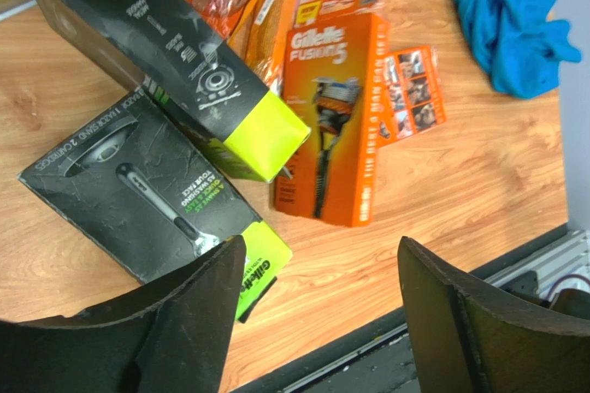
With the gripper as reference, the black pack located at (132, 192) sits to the left.
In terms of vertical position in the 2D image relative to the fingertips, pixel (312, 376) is further down.
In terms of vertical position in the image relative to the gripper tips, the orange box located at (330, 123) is further up.
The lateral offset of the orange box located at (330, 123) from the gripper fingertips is 0.5 centimetres right.
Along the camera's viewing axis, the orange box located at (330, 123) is 31.0 centimetres out.
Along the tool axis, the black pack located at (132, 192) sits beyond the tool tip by 8.3 centimetres.
